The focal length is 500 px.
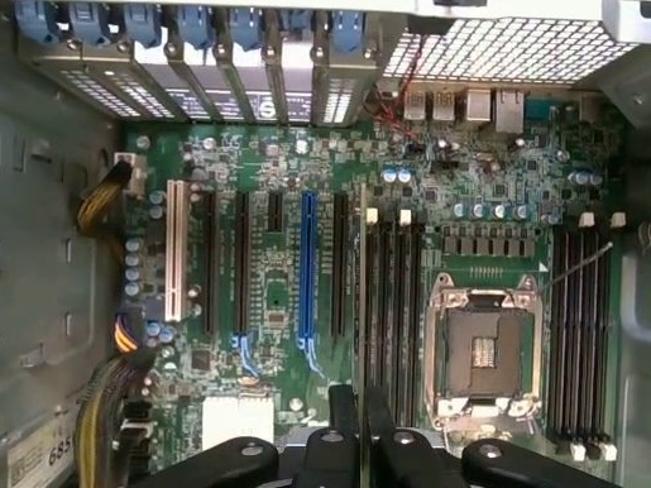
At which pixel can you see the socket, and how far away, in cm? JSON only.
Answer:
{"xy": [484, 353], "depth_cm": 32.2}

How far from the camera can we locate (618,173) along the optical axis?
0.328 metres

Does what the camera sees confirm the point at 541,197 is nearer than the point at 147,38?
No

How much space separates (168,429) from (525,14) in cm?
29.7

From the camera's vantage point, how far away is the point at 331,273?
319 mm

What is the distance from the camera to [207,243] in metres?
0.306

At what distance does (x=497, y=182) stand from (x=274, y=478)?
0.887ft

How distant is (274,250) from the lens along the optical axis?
0.318 meters

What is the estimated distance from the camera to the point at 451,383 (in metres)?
0.320

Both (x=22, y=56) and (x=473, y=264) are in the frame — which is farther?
(x=473, y=264)

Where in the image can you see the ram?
(360, 310)

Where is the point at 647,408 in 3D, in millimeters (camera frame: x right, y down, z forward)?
(197, 101, 301)

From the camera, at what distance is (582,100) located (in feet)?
0.992

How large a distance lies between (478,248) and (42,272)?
24.6 centimetres

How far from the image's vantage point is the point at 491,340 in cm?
32.2

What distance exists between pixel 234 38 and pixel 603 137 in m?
0.255

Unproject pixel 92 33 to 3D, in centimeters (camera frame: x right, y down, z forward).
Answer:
(-9.1, -8.3, 19.4)

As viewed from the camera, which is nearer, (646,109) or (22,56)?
(22,56)

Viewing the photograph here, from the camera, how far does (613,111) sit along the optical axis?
328 mm
